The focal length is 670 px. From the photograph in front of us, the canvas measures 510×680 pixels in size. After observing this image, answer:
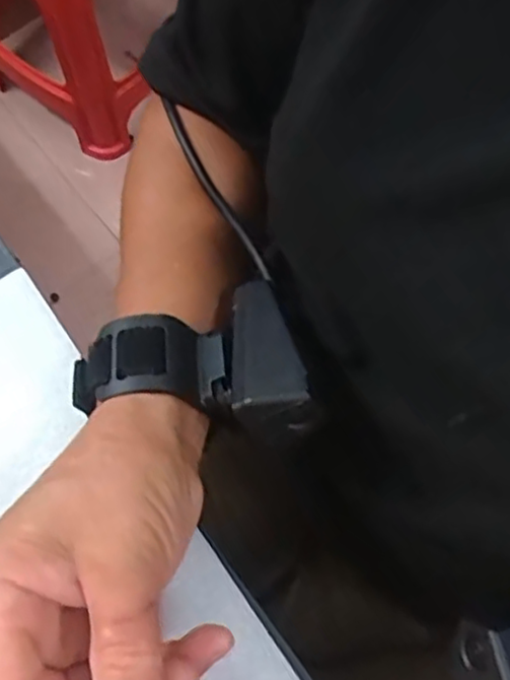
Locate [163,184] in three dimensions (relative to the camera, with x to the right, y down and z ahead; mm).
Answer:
(-45, -76, 323)

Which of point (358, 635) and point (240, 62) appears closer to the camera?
point (240, 62)

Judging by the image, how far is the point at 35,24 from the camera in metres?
1.425

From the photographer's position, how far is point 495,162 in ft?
0.645

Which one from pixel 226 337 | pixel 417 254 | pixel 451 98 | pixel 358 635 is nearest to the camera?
pixel 451 98

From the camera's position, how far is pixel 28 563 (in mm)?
209

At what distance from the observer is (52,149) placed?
1.302m

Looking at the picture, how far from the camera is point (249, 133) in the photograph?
314 mm

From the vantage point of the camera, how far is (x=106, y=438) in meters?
0.230

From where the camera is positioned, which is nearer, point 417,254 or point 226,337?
point 417,254

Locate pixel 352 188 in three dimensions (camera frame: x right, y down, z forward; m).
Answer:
(0.032, -0.051, 0.226)

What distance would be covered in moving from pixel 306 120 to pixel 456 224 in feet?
0.217

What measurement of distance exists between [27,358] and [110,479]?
114mm

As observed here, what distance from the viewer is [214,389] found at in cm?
26.8

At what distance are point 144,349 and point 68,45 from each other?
98.7 cm

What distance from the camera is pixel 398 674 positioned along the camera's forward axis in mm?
391

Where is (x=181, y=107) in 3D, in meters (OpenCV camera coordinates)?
(-0.037, -0.117, 0.334)

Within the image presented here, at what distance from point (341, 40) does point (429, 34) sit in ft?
0.101

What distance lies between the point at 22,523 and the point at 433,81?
18.5 cm

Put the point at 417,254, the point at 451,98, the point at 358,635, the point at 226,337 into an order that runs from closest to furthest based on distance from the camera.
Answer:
1. the point at 451,98
2. the point at 417,254
3. the point at 226,337
4. the point at 358,635

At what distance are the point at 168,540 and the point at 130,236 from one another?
15.2cm

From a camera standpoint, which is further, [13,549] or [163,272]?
[163,272]

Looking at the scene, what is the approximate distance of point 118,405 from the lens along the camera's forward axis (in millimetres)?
246
